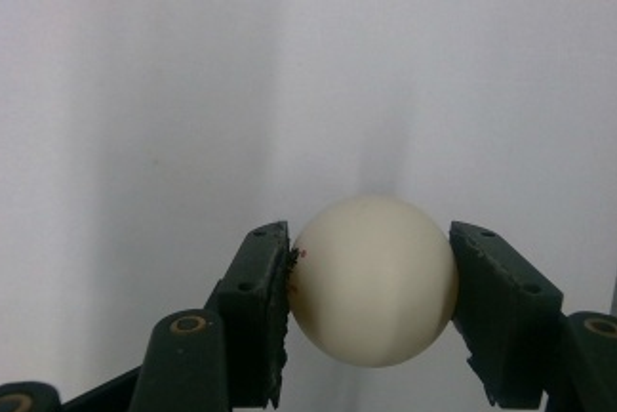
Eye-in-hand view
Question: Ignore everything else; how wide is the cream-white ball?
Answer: 3.5 cm

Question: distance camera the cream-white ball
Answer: 7.4 cm

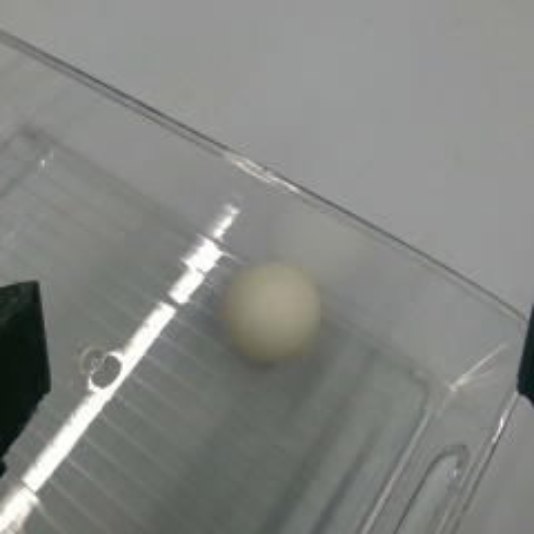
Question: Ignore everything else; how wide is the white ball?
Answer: 4.1 cm

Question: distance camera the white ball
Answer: 18.9 cm

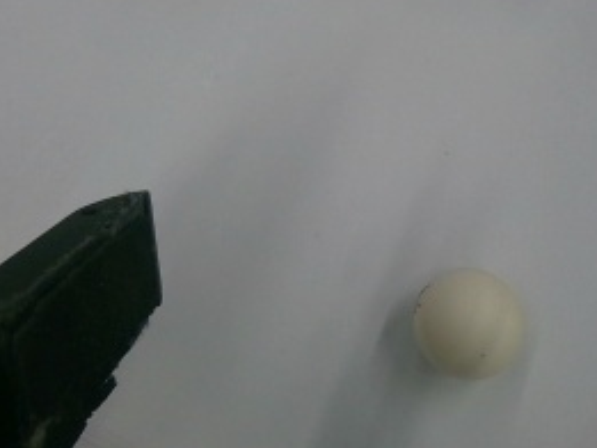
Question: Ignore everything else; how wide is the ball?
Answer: 3.9 cm

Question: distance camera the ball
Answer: 16.9 cm

